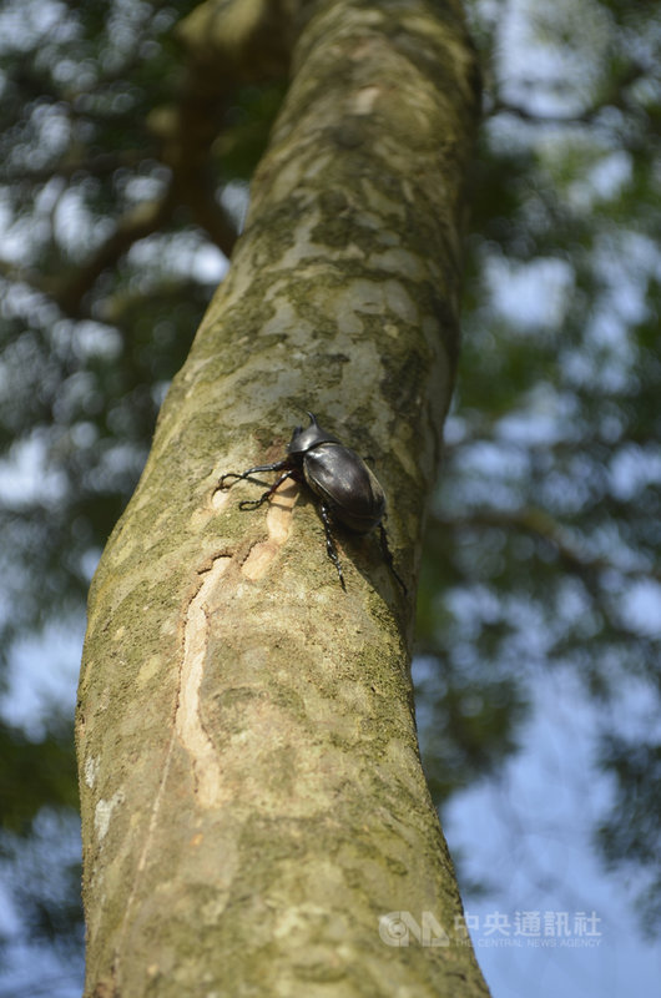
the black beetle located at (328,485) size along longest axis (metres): 0.05
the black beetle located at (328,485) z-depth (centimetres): 33
